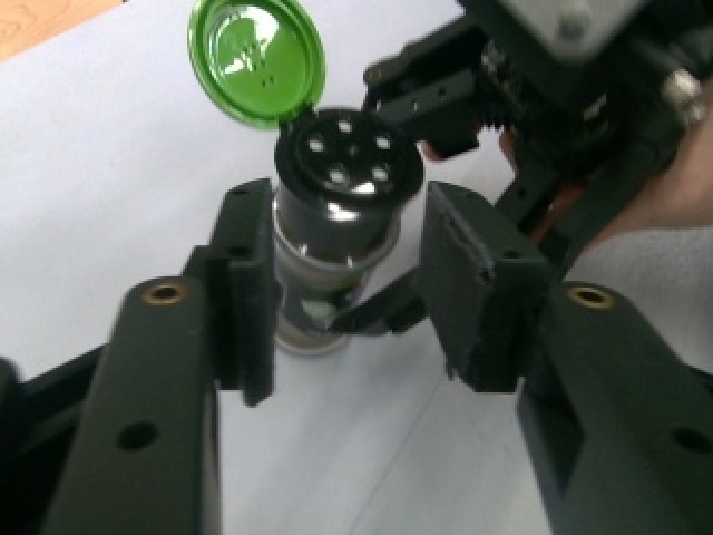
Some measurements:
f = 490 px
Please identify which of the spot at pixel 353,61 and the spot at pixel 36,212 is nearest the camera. The spot at pixel 36,212.
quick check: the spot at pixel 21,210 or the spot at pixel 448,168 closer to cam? The spot at pixel 21,210.
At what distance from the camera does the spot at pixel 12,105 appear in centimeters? 24.2 centimeters.
